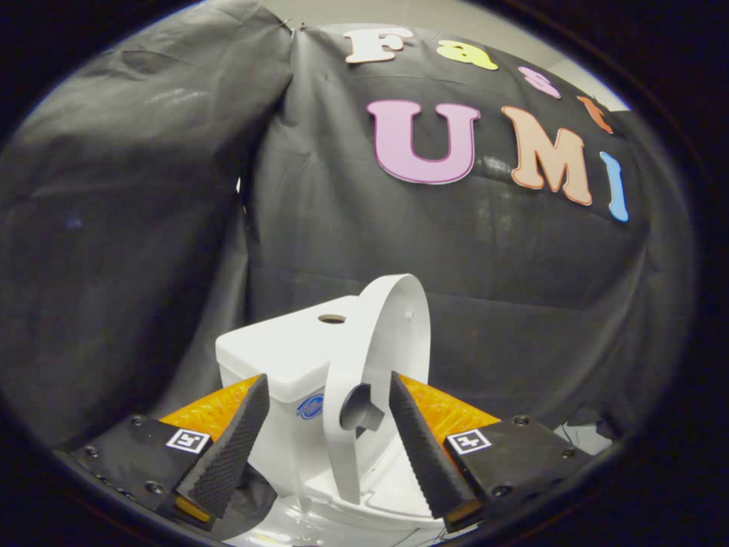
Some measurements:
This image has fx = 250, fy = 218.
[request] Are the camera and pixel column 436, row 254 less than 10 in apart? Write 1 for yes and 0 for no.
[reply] 0
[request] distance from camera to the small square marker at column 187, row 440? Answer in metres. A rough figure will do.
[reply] 0.05 m.
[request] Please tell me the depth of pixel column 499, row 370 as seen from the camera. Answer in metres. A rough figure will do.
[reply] 0.65 m.
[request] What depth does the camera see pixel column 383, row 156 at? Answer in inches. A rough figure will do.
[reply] 24 in.
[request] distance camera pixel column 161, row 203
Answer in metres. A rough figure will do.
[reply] 0.31 m.
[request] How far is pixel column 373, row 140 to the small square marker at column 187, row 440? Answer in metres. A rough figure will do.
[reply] 0.75 m.
